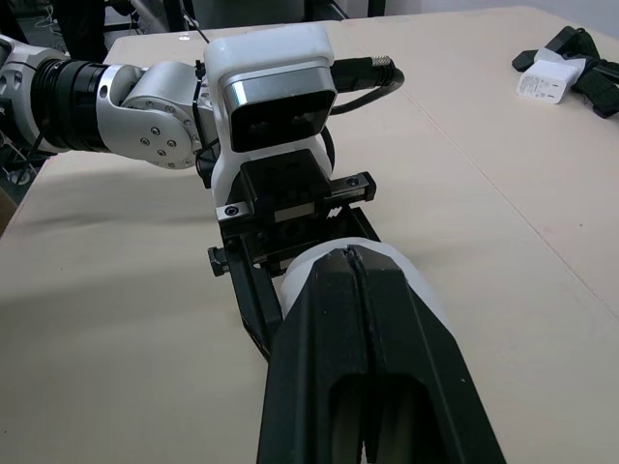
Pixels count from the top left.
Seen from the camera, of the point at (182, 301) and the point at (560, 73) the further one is the point at (560, 73).
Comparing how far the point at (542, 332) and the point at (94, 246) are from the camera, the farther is the point at (94, 246).
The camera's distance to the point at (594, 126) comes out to 38.7 cm.
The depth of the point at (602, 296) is 23.9 cm.
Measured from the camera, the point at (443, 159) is 34.8 cm away.
